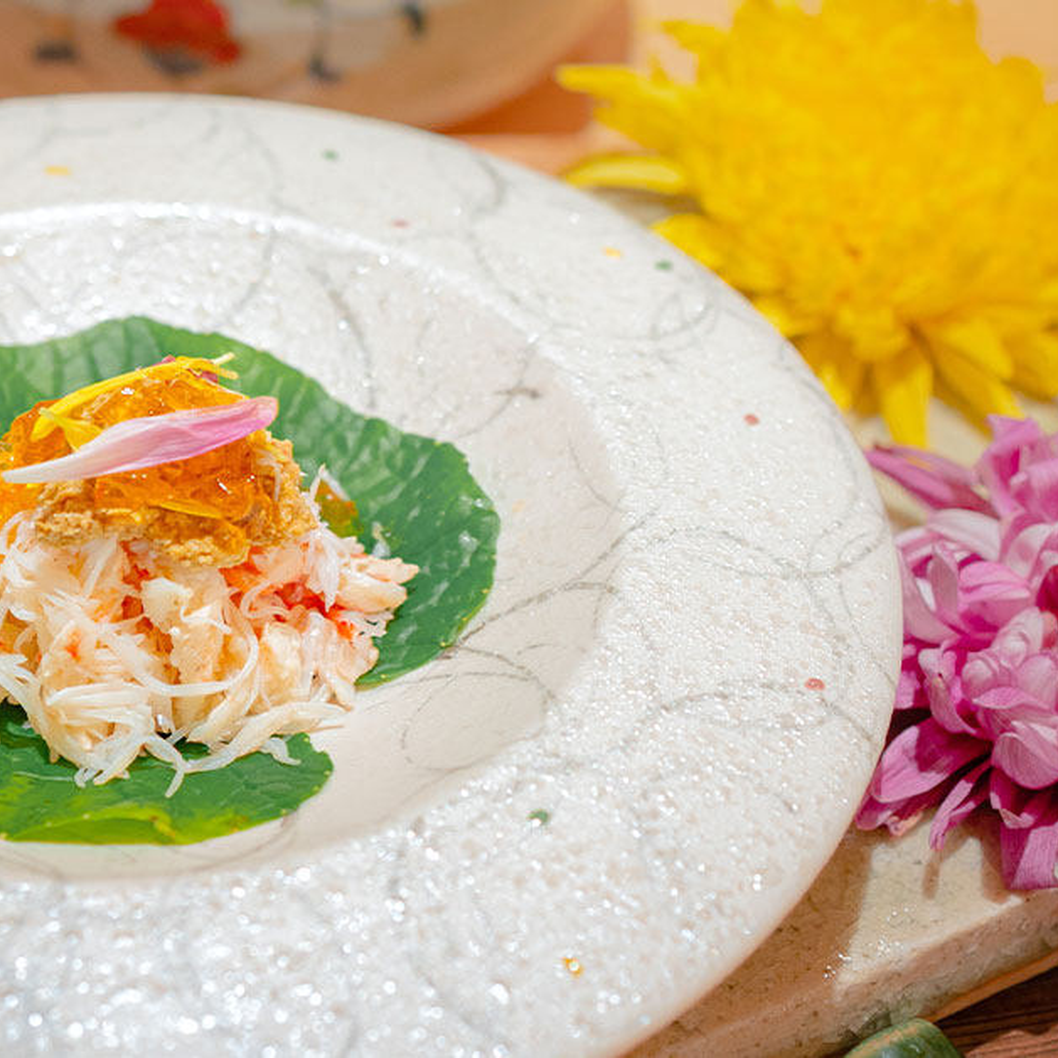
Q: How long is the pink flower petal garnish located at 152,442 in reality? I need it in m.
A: 0.038 m
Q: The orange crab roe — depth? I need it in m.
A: 0.303 m
